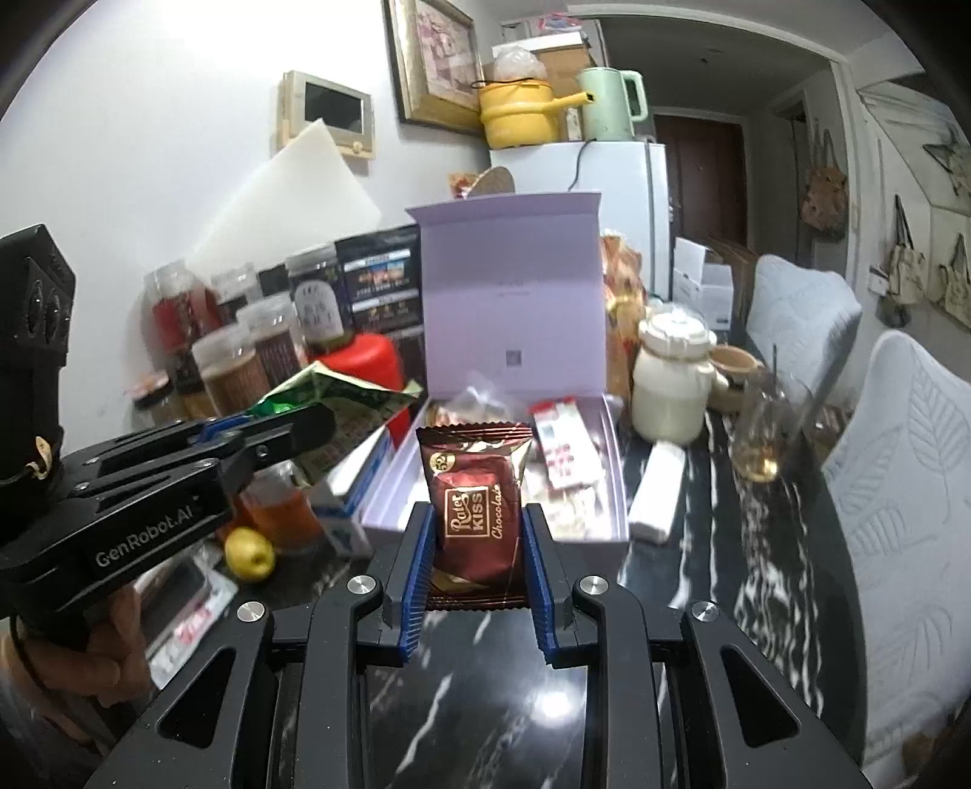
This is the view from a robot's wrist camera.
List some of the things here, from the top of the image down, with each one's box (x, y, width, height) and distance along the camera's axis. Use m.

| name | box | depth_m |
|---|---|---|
| yellow pot | [479, 80, 115, 69] | 0.772 |
| white rectangular box | [361, 192, 268, 349] | 0.426 |
| white rectangular box | [672, 237, 62, 94] | 0.675 |
| plastic food jar | [285, 244, 70, 110] | 0.347 |
| plastic food jar | [212, 263, 51, 61] | 0.334 |
| plastic food jar | [237, 293, 71, 95] | 0.303 |
| white lidded jar | [632, 305, 85, 140] | 0.361 |
| plastic food jar | [192, 323, 79, 93] | 0.266 |
| white rectangular box | [310, 427, 84, 94] | 0.300 |
| plastic food jar | [241, 461, 82, 91] | 0.306 |

